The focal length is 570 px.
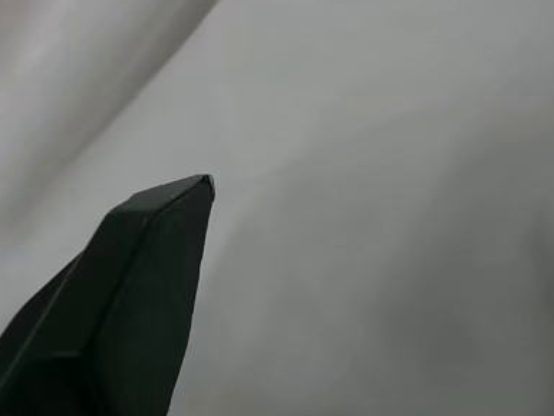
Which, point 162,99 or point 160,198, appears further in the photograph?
point 162,99

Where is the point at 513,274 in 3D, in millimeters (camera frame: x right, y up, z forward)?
(55, -16, 128)

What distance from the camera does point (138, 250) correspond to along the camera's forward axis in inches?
2.86

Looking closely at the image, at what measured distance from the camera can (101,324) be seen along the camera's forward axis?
0.211 ft

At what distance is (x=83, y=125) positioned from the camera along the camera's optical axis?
0.169 meters

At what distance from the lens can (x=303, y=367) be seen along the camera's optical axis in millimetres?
137

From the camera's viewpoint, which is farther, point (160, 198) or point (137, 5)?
point (137, 5)

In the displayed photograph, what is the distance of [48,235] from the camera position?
0.539 ft

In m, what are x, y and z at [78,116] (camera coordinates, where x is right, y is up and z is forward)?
(-0.058, 0.027, 0.171)

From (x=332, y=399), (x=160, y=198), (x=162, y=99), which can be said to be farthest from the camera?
(x=162, y=99)

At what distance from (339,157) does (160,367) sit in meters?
0.089

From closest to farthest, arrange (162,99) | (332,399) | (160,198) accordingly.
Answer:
(160,198)
(332,399)
(162,99)

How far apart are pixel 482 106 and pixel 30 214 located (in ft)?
0.427

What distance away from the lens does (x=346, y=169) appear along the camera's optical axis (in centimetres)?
15.2

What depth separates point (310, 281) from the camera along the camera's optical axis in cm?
14.4

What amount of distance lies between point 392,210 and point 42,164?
3.97 inches

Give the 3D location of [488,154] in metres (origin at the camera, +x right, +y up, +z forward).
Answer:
(0.056, 0.014, 0.143)

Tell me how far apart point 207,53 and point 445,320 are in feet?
0.341

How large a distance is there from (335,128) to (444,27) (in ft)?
0.149

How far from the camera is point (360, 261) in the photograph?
14.3 cm

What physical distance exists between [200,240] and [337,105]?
7.4 cm

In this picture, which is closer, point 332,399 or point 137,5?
point 332,399

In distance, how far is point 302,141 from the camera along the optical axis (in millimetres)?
157
